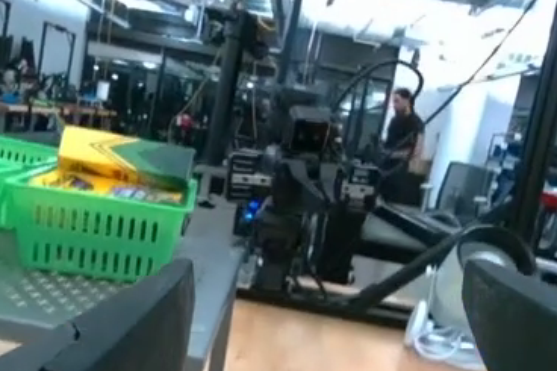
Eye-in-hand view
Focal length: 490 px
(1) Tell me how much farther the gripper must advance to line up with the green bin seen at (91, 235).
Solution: roughly 0.183 m
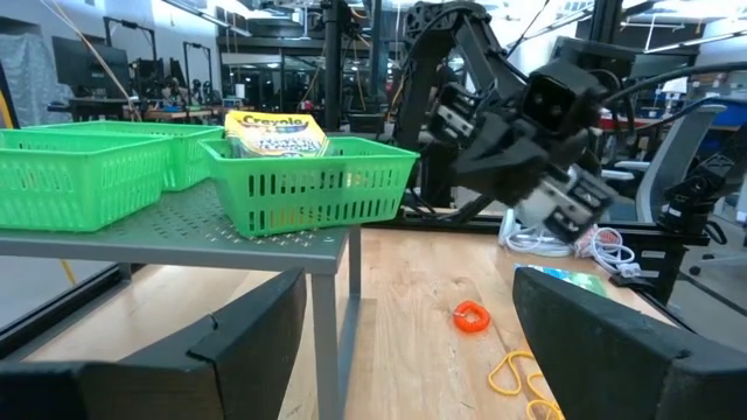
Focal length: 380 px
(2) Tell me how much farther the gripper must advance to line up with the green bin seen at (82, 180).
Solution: roughly 0.133 m
